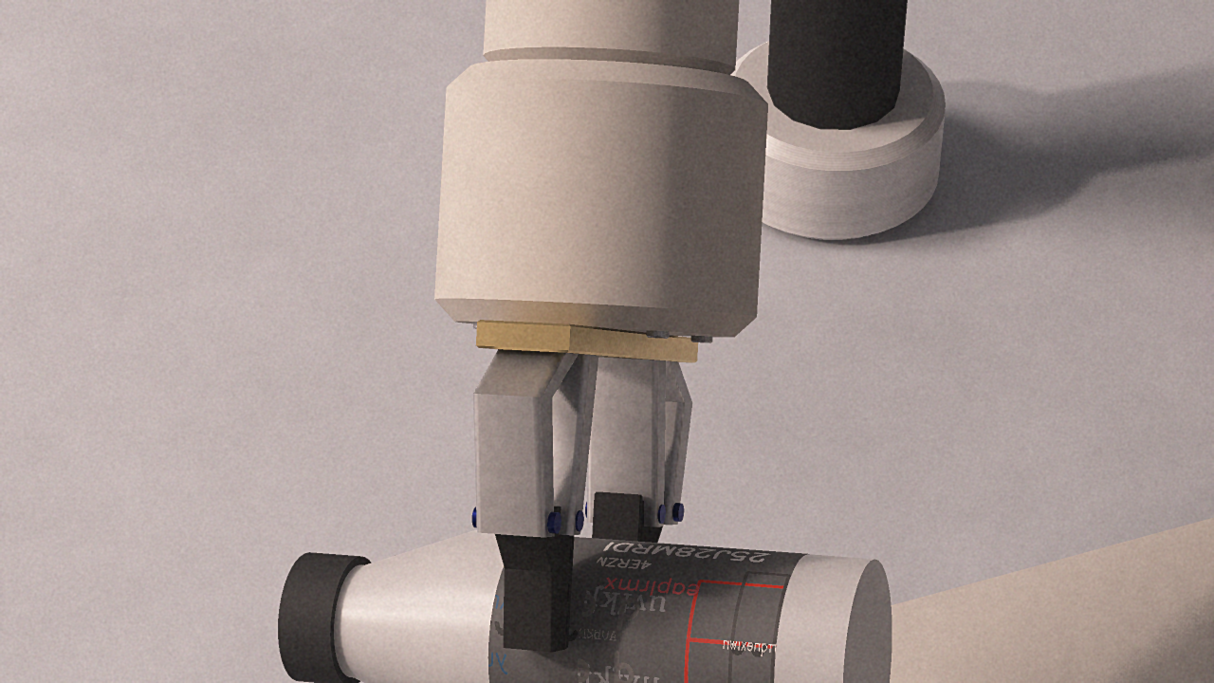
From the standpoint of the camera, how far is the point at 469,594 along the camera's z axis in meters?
0.653

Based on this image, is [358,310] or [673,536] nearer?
[673,536]

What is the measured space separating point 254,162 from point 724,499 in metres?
0.207

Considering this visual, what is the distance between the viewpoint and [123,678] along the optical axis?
78.5cm

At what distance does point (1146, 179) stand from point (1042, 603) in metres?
0.187

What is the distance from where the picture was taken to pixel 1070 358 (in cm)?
87.5

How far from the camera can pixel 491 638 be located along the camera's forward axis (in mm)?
648

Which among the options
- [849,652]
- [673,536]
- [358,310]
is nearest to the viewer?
[849,652]

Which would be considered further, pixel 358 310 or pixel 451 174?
pixel 358 310

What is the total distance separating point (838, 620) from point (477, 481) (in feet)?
0.270

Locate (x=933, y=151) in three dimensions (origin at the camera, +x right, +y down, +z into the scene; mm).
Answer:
(100, -58, 908)

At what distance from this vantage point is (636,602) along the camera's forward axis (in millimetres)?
641

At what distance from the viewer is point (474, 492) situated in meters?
0.835

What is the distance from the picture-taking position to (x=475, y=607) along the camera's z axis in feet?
2.136

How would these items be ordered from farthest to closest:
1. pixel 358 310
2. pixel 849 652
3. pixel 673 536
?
pixel 358 310, pixel 673 536, pixel 849 652

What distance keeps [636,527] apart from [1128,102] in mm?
343

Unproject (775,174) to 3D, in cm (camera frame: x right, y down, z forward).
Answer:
(5.1, -5.1, 89.8)

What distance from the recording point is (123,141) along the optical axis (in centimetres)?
94.9

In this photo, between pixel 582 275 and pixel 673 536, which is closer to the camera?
pixel 582 275

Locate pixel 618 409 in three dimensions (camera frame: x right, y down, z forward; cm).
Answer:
(0.3, 1.6, 68.9)

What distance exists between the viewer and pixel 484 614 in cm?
65.0

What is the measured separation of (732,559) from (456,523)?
193 millimetres

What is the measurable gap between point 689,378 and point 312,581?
21.9 centimetres
